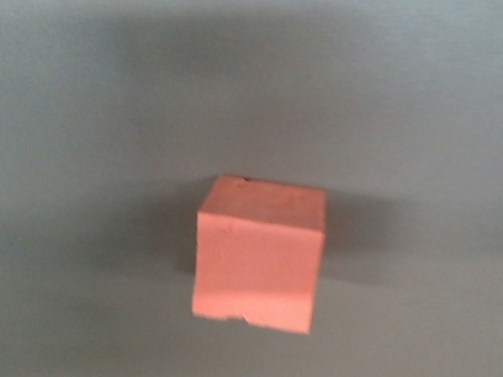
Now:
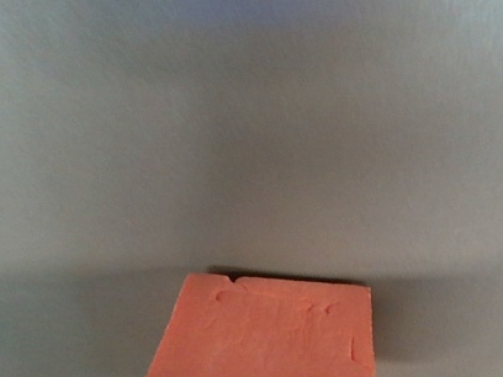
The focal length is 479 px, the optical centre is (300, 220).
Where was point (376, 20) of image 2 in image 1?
[335, 20]
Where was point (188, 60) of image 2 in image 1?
[236, 35]
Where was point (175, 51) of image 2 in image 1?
[230, 29]
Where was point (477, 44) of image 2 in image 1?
[384, 35]
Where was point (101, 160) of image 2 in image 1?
[180, 89]
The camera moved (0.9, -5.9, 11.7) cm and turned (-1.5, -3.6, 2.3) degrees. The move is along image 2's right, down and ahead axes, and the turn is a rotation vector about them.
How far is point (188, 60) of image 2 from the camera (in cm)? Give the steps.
Match in image 1: (236, 35)
Lens distortion: small
With the camera's turn undone = (236, 35) rotated by (1.5, 3.6, -2.3) degrees = (258, 24)
Parallax in x = 258 - 188 = 70 px
Pixels from centre = 258 - 300 = -42 px
Depth = (focal length · move right - pixels from centre · move ahead) / parallax = (479 · 0.9 - (-42) · 11.7) / 70 = (431.1 - (-491.4)) / 70 = 922.5 / 70 = 13.2 cm
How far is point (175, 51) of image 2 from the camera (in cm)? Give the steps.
Match in image 1: (230, 29)
Lens distortion: small
With the camera's turn undone = (230, 29) rotated by (1.5, 3.6, -2.3) degrees = (252, 18)
Parallax in x = 252 - 175 = 77 px
Pixels from centre = 252 - 300 = -48 px
Depth = (focal length · move right - pixels from centre · move ahead) / parallax = (479 · 0.9 - (-48) · 11.7) / 77 = (431.1 - (-561.6)) / 77 = 992.7 / 77 = 12.9 cm
